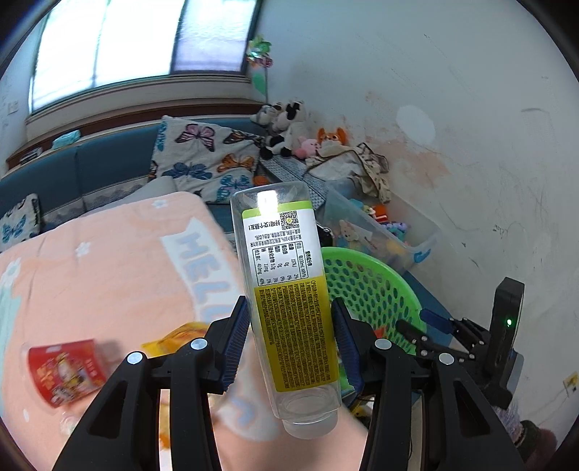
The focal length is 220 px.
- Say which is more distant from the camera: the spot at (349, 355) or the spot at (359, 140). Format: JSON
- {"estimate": "spot at (359, 140)"}
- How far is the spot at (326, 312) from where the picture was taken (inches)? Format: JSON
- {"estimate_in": 4.1}
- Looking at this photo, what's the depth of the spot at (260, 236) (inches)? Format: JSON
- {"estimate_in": 4.2}
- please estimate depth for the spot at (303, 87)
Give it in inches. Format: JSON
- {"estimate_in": 43.8}
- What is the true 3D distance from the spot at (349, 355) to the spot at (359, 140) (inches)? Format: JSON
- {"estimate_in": 42.8}
